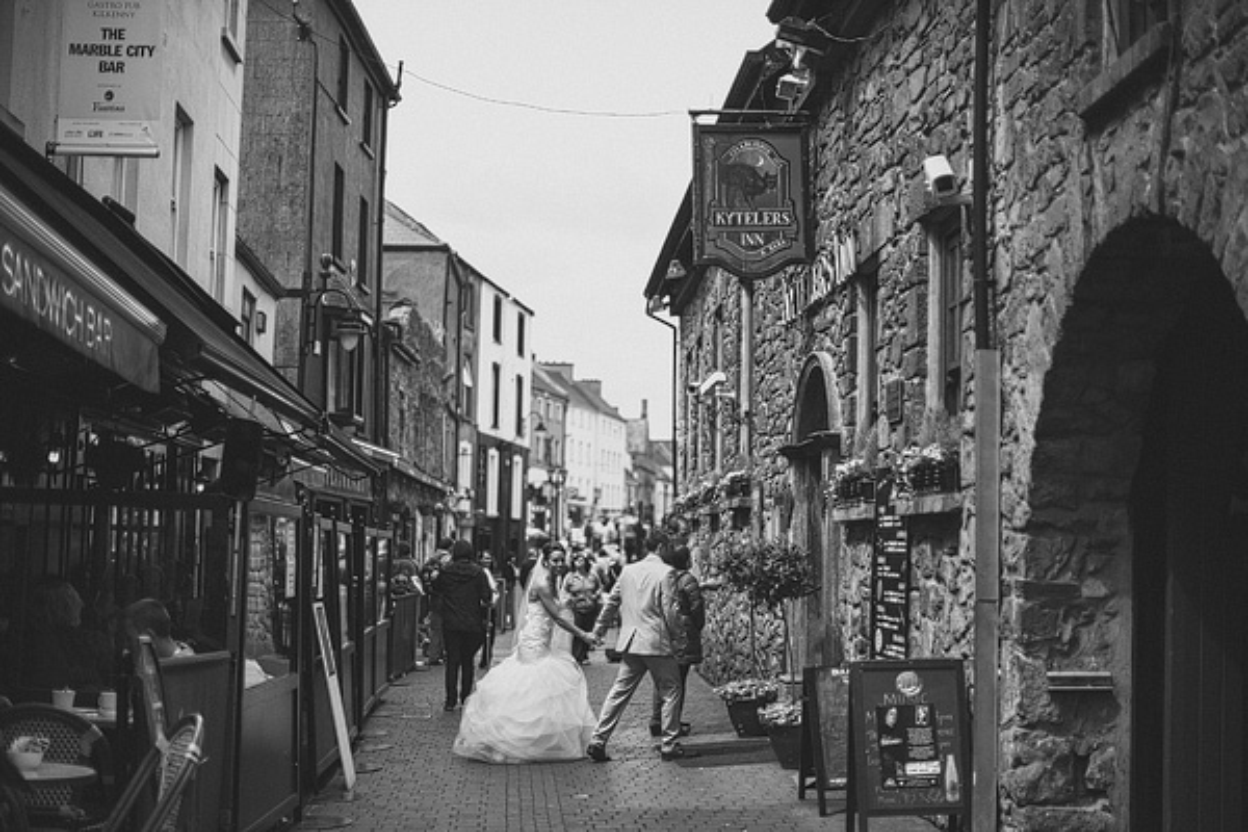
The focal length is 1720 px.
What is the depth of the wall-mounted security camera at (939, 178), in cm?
986.7
